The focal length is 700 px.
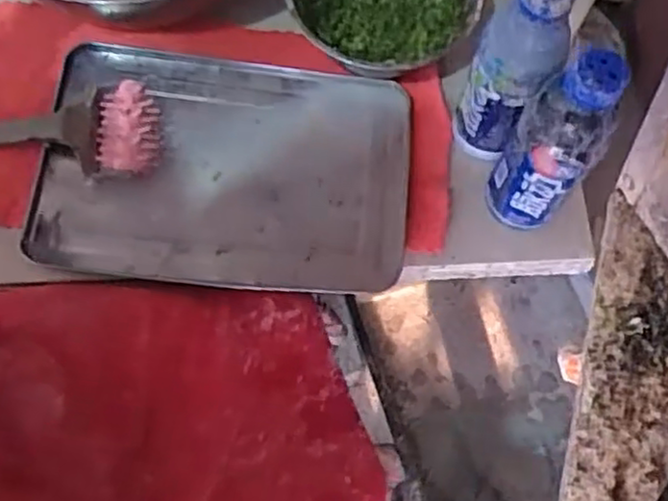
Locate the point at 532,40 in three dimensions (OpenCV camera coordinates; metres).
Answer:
(0.152, -0.160, 0.534)

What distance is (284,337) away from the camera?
2.212ft

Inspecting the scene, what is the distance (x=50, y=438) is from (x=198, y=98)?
0.349 meters

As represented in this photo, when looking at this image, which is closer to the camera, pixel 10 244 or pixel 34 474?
pixel 34 474

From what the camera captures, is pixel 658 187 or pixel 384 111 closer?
pixel 658 187

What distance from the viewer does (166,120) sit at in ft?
2.283

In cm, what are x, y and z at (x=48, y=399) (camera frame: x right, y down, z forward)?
(-21.6, 11.3, 53.4)

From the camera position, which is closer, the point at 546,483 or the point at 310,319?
the point at 310,319

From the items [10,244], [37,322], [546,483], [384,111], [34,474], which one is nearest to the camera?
[34,474]

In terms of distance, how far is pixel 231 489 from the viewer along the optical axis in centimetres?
56.4

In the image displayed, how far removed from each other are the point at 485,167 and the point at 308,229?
18.6cm

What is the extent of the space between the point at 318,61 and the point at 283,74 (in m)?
0.062

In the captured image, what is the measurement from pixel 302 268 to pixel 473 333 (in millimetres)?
376

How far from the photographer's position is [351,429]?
2.240ft

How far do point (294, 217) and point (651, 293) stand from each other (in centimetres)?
31.4

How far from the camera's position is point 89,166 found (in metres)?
0.645

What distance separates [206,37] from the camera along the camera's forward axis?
0.738 metres

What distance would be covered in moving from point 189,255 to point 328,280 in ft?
0.427

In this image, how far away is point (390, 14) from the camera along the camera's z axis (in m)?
0.700

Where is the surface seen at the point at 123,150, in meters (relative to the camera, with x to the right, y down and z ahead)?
(-0.190, -0.090, 0.637)

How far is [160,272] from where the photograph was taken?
635 millimetres

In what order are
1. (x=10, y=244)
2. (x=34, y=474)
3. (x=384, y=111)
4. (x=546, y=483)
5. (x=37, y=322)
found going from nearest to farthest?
(x=34, y=474) → (x=37, y=322) → (x=10, y=244) → (x=384, y=111) → (x=546, y=483)

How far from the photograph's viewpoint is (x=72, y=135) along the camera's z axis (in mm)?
642
